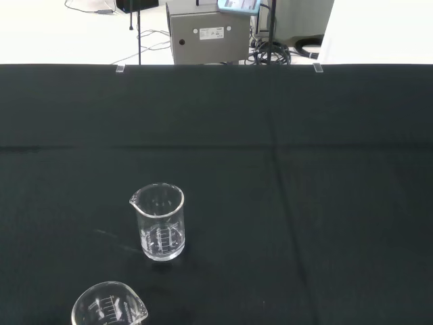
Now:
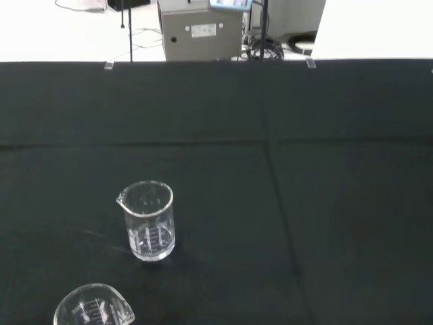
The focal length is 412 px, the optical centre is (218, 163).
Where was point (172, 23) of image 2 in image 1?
[180, 25]
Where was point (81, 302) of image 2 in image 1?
[97, 299]
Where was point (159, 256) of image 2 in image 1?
[169, 257]
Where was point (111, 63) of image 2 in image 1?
[123, 67]
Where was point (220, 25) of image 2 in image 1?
[228, 28]
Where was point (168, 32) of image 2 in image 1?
[177, 35]
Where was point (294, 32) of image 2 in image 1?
[301, 35]
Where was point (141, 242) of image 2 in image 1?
[152, 242]
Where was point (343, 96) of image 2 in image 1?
[349, 101]
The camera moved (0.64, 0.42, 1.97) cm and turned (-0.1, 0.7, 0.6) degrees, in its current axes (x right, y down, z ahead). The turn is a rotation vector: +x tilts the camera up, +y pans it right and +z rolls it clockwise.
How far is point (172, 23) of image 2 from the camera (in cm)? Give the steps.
Match in image 1: (180, 25)
Lens distortion: small
Corrected for the turn = (180, 25) rotated by (0.1, -0.7, -0.6) degrees = (173, 24)
Disparity in x = 173 - 172 = 1 px, too small to triangulate
Estimated depth ≈ 211.9 cm
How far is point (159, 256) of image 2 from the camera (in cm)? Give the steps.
Match in image 1: (169, 257)
Lens distortion: small
Corrected for the turn = (169, 257) rotated by (0.1, -0.7, -0.6) degrees = (165, 257)
Disparity in x = 165 - 159 = 6 px, too small to triangulate
Estimated depth ≈ 58.0 cm
